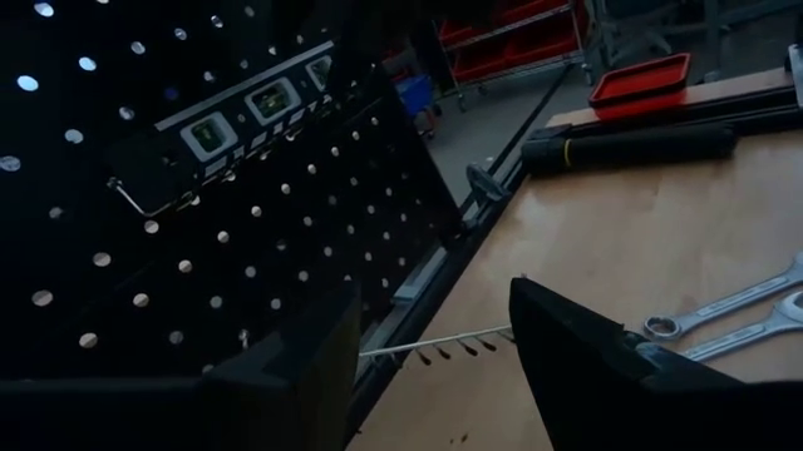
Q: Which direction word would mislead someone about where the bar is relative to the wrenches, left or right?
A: Right
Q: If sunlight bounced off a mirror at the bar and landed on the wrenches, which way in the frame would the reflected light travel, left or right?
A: Right
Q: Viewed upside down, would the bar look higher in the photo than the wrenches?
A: No
